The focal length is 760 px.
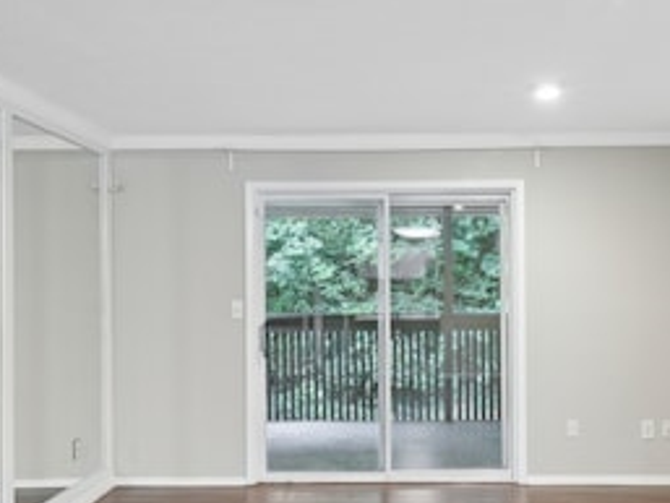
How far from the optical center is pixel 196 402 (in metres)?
5.29

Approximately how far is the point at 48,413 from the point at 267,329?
148 centimetres

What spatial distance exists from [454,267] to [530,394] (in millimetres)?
1020

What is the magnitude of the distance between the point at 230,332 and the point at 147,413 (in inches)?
31.1

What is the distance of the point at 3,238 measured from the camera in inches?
159

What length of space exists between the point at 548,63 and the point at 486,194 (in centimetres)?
189

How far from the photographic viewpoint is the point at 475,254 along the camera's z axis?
17.3 ft

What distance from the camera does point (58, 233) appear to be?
4.70 metres

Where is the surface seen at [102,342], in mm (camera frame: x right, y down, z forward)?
(-1529, 616, 5208)

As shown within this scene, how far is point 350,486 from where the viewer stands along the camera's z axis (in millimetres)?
5176

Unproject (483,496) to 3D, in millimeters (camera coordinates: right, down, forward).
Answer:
(974, 1595, 4831)

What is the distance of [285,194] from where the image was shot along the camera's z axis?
5381 mm

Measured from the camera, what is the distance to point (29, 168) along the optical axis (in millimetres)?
4325

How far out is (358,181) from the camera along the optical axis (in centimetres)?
524

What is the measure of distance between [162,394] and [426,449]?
6.14 feet

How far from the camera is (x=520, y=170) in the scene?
5.15m

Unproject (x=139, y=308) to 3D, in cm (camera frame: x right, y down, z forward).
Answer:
(-132, 40, 535)

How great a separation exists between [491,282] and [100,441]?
286cm
